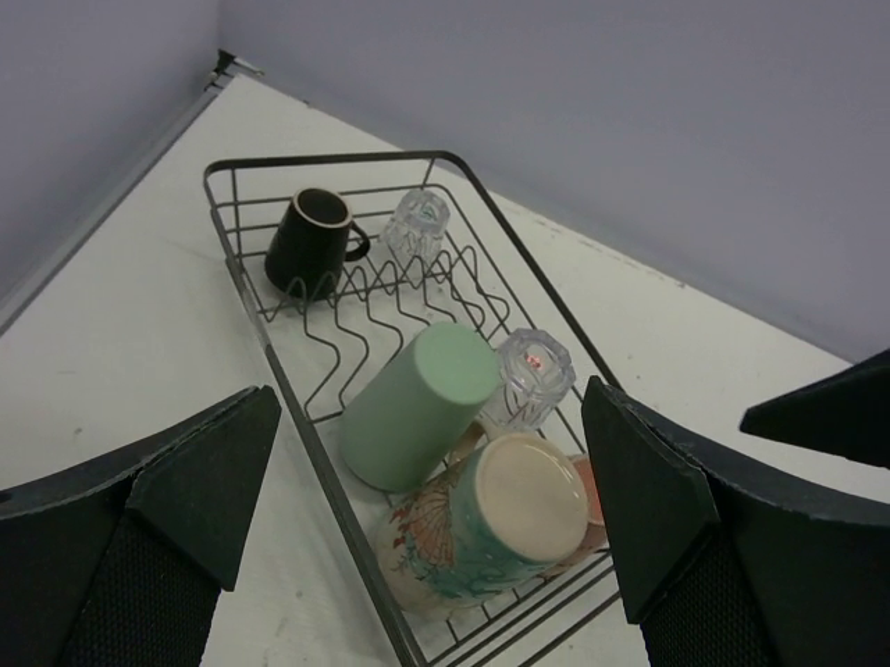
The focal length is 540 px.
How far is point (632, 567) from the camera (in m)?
0.112
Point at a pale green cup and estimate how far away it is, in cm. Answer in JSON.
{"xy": [417, 406], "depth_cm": 33.1}
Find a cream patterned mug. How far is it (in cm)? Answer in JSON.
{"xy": [494, 535], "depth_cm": 27.7}
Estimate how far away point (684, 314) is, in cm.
73.4
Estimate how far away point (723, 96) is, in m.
0.608
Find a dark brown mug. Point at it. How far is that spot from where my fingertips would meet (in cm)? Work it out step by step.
Where the fingertips would meet: at (423, 427), depth: about 14.8 cm
Dark brown mug: at (310, 239), depth: about 42.7 cm
Ahead = object depth - fingertip depth = 42.7 - 14.8 = 27.9 cm
Right of the fingertips: about -10.5 cm
Down from the fingertips: about -10.2 cm
Total distance = sqrt(ahead^2 + right^2 + down^2) = sqrt(27.9^2 + (-10.5)^2 + (-10.2)^2) = 31.5 cm
